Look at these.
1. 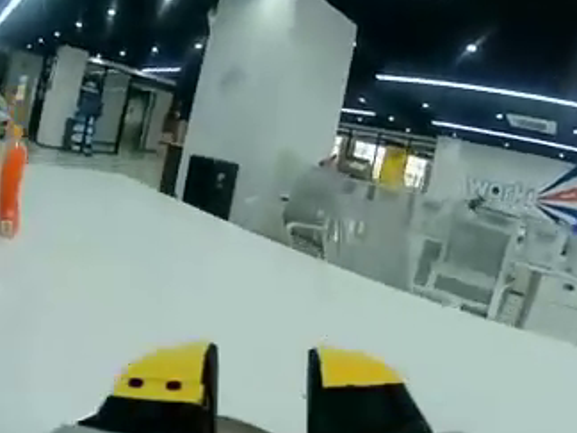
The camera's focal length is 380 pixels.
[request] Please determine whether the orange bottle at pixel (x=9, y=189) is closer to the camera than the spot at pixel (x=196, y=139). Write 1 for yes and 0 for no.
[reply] 1
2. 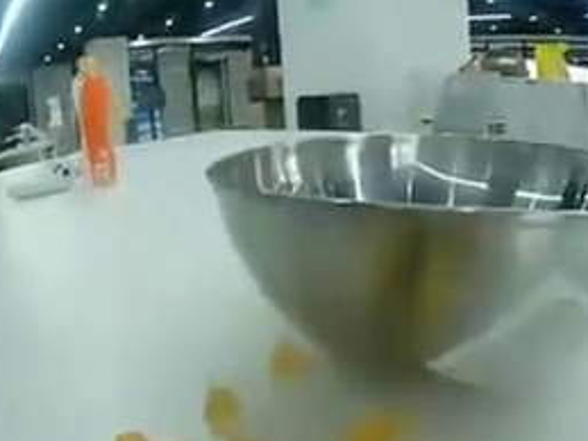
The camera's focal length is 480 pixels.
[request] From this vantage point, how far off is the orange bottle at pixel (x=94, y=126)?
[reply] Approximately 0.76 m
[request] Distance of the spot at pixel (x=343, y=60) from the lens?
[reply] Approximately 3.10 m
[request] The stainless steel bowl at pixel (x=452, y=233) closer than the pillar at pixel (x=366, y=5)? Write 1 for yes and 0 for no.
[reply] 1
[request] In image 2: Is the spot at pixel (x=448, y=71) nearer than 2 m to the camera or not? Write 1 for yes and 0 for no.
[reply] 0
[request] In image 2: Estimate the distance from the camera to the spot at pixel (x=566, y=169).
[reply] Approximately 0.21 m
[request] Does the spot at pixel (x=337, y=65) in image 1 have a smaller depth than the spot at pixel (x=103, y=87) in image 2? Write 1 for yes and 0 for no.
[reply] 0
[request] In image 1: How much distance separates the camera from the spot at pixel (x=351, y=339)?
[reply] Approximately 0.67 m
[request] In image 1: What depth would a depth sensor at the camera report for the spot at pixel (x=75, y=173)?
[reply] Approximately 1.58 m
